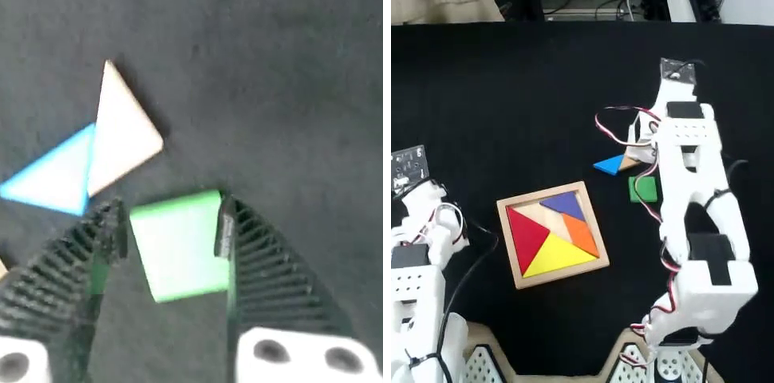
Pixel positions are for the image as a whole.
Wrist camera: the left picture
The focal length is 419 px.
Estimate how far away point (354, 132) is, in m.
0.150
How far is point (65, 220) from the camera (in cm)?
17.3
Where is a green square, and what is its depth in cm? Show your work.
Pixel: (182, 256)
Opposite edges: (174, 199), (194, 295)
Size in the image = √((194 − 174)² + (295 − 199)²) = 98 px
Physical size ≈ 3.8 cm
Depth = focal length × physical size ÷ size in the image = 419 × 3.8 ÷ 98 = 16.2 cm
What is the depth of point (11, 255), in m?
0.180
